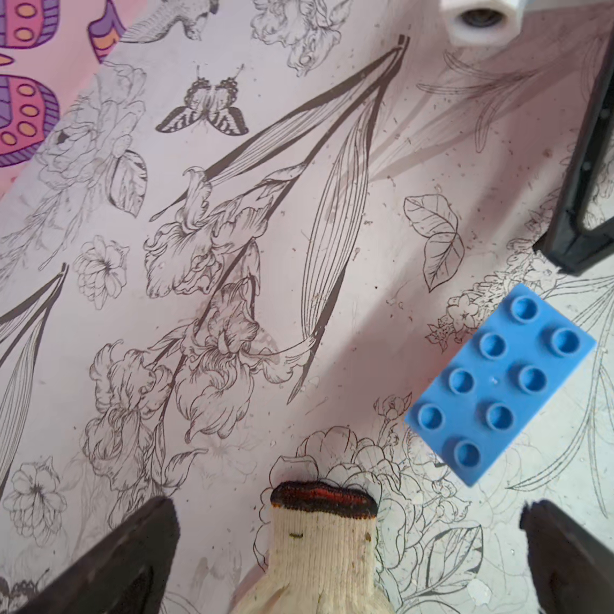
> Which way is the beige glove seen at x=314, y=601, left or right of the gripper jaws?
Left.
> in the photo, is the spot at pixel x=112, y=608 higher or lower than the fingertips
Lower.
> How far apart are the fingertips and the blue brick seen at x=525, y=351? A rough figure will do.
About 8cm.
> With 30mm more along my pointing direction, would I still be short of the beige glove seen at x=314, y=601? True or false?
True.
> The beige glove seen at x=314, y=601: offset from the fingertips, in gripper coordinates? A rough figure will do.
Left by 2cm, down by 15cm, forward by 6cm.
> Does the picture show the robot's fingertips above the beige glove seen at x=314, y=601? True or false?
True.
